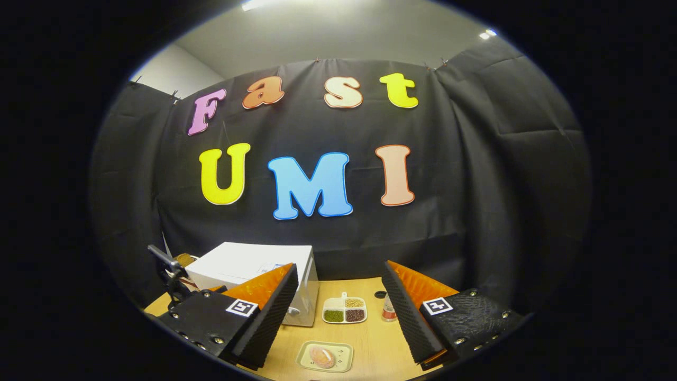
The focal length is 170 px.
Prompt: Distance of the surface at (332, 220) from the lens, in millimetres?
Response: It's about 689 millimetres away.

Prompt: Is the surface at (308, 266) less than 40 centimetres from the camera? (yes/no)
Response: No

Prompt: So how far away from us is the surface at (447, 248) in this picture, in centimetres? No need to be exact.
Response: Roughly 69 centimetres.

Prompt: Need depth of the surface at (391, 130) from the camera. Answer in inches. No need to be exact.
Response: Estimated at 27 inches.

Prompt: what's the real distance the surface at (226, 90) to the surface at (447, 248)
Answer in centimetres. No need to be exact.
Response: Looks like 154 centimetres.

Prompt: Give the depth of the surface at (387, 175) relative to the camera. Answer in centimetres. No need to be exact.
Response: It's about 69 centimetres away.

